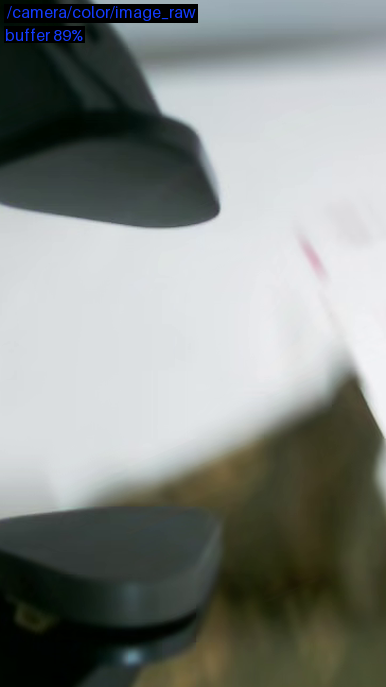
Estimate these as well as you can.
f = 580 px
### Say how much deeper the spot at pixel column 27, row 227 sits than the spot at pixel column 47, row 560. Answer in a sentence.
The spot at pixel column 27, row 227 is more remote from the camera than the spot at pixel column 47, row 560 by 240 mm.

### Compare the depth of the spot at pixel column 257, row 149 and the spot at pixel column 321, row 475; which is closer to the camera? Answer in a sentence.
Between the spot at pixel column 257, row 149 and the spot at pixel column 321, row 475, the one that comes first in depth is the spot at pixel column 321, row 475.

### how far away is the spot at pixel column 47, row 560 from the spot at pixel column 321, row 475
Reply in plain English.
Straight-line distance, the spot at pixel column 321, row 475 to the spot at pixel column 47, row 560: 220 mm.

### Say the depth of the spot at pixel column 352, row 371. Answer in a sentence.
From the viewpoint of this photo, the spot at pixel column 352, row 371 is 317 mm away.

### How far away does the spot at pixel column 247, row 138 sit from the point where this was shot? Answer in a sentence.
The spot at pixel column 247, row 138 sits 398 mm from the camera.

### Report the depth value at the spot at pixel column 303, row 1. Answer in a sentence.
The range from the camera to the spot at pixel column 303, row 1 is 478 mm.

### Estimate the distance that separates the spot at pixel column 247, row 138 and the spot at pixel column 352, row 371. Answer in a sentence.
The spot at pixel column 247, row 138 and the spot at pixel column 352, row 371 sit about 178 mm from each other.

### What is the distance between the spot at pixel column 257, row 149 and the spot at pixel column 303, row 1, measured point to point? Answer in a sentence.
Taking depth into account, the spot at pixel column 257, row 149 and the spot at pixel column 303, row 1 are 170 mm apart.

